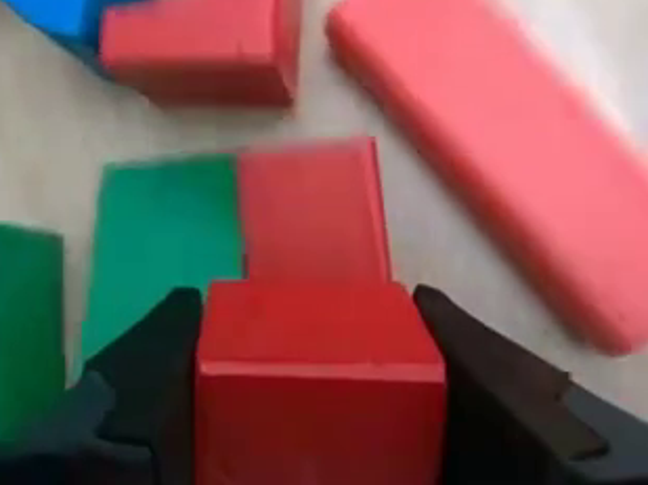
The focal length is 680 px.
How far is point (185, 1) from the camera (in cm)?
11.1
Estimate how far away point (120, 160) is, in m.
0.14
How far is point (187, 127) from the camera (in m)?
0.14
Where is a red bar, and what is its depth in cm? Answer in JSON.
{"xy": [615, 250], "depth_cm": 11.1}
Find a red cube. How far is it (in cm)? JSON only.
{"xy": [321, 370], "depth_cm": 7.4}
